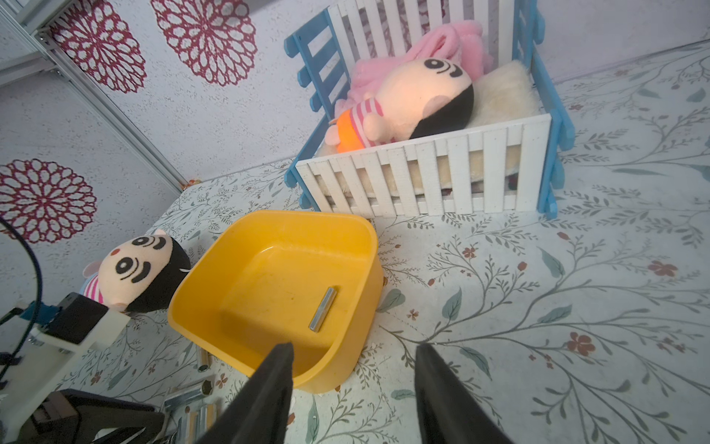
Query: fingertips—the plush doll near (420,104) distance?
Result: approximately 0.252 meters
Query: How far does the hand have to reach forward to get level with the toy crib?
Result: approximately 0.162 meters
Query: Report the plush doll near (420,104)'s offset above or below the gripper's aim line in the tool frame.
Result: up 0.070 meters
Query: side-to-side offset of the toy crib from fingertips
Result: right 0.161 meters
